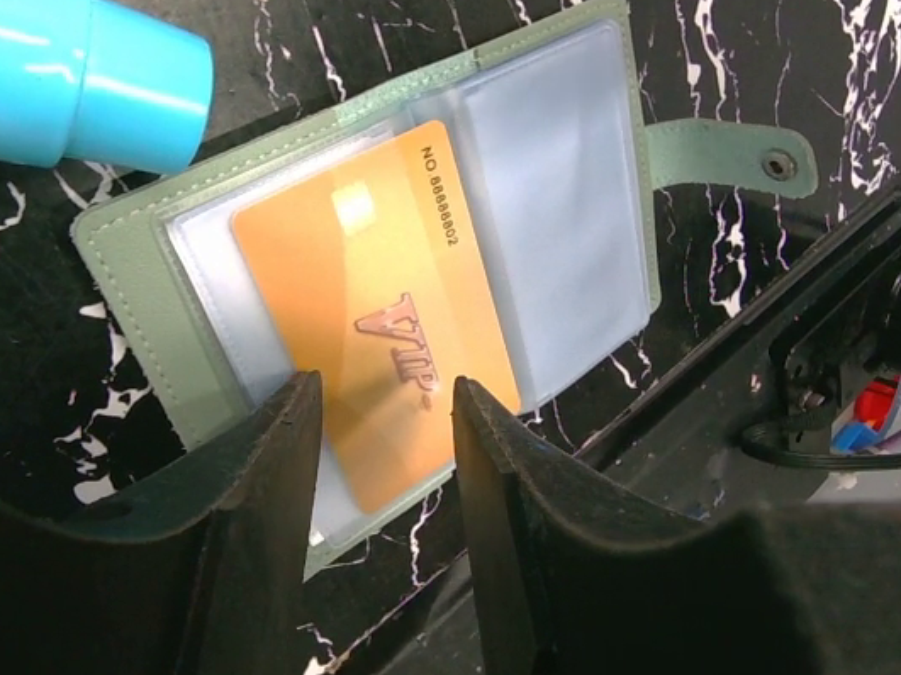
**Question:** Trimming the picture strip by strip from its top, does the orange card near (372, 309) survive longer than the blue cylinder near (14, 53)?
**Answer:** yes

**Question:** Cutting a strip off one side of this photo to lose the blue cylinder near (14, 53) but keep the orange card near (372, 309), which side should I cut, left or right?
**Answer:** left

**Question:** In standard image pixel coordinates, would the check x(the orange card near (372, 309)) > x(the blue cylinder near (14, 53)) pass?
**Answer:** yes

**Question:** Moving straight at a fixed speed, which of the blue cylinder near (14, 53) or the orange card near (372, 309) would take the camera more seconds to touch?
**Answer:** the orange card

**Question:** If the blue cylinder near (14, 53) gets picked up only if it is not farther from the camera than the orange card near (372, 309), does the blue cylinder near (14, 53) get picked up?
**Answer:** yes

